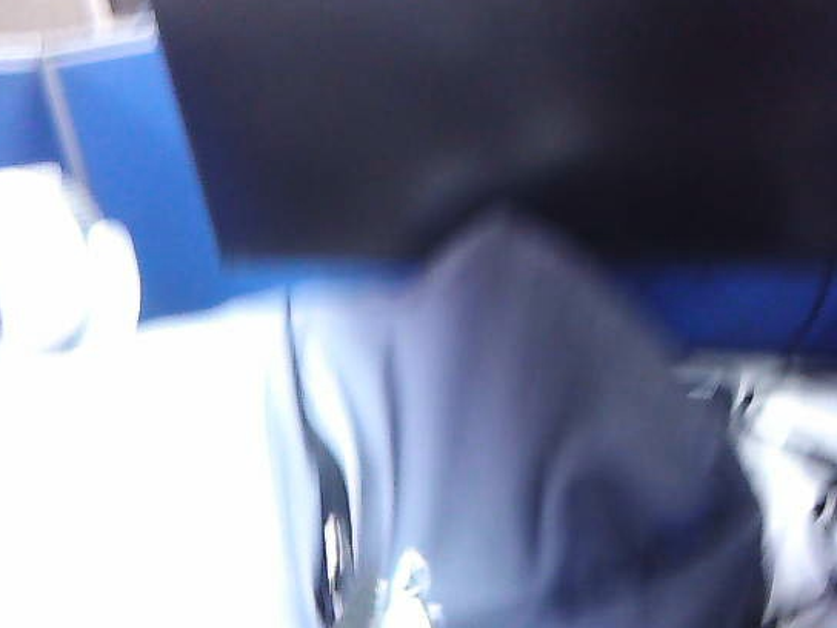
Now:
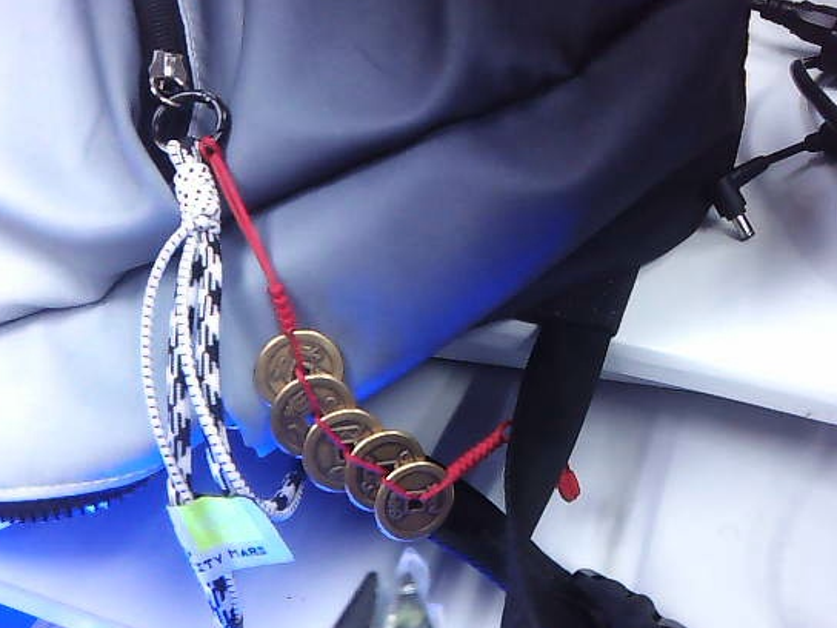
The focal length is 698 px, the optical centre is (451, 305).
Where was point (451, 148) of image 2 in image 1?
out of view
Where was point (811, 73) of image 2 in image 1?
[828, 508]
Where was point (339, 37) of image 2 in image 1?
[466, 539]
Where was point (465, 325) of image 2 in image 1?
out of view
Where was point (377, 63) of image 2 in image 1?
[492, 564]
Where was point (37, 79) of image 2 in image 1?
[253, 553]
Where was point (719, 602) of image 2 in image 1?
out of view
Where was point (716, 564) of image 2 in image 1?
out of view
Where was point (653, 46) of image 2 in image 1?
[692, 577]
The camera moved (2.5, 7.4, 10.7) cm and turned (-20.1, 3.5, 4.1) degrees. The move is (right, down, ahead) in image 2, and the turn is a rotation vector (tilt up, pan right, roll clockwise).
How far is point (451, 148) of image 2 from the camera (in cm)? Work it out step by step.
Same point in image 1: out of view, so can't triangulate
Depth ≈ 20.7 cm
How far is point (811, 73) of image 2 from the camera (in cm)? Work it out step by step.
Same point in image 1: (828, 508)
Lens distortion: small
Corrected for the turn = (828, 508) rotated by (20.1, -3.5, -4.1) degrees = (768, 231)
Shift in y = 231 - 73 = 158 px
Pixels from centre = 231 - 305 = -74 px
Depth = (focal length × move down - pixels from centre × move ahead) / shift = (698 × 7.4 - (-74) × 10.7) / 158 = (5165.2 - (-791.8)) / 158 = 5957 / 158 = 37.7 cm
